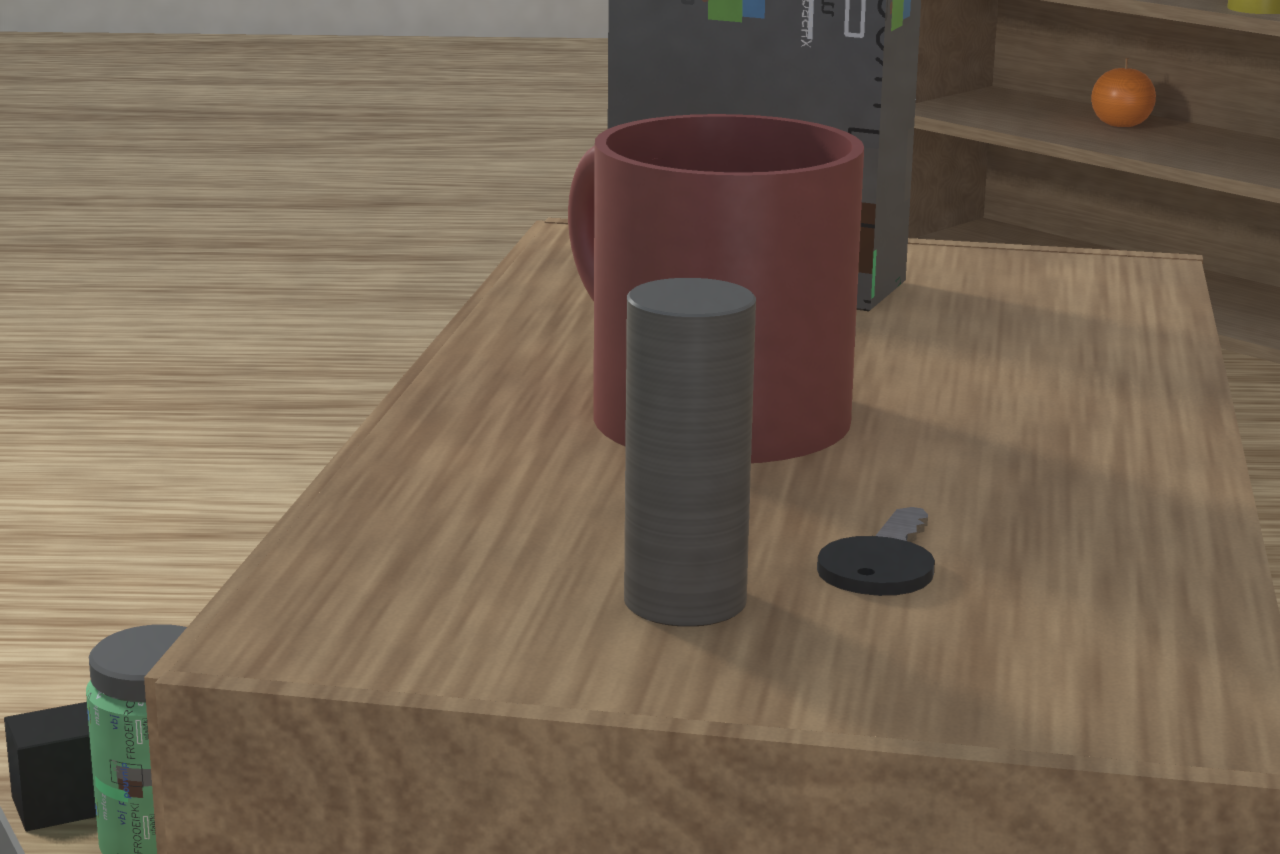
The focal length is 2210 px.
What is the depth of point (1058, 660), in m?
0.467
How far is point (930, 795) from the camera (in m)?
0.429
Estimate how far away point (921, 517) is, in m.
0.533
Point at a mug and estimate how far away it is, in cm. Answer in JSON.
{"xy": [736, 242], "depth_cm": 55.2}
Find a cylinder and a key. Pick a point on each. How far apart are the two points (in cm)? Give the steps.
Cylinder: at (688, 449), depth: about 46.6 cm
Key: at (881, 558), depth: about 50.8 cm
Difference in the image plane: about 5.2 cm
Depth difference = 50.8 - 46.6 = 4.2 cm
Total distance = sqrt(difference in the image plane^2 + depth difference^2) = sqrt(5.2^2 + 4.2^2) = 6.7 cm
